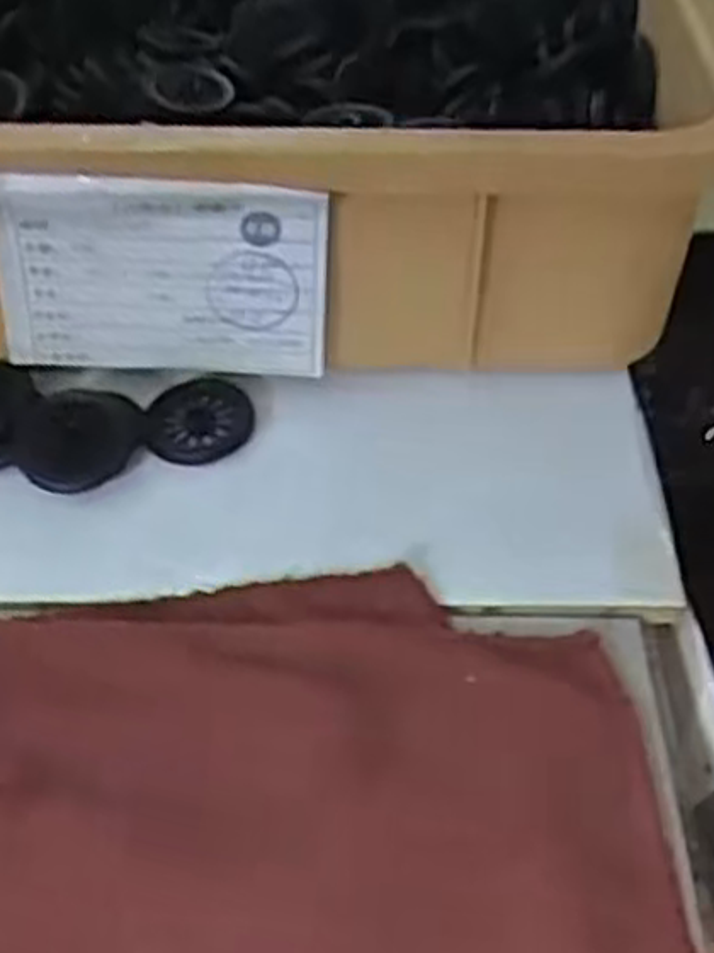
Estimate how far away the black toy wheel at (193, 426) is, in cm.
42.8
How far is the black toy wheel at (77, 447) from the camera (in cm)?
41.3
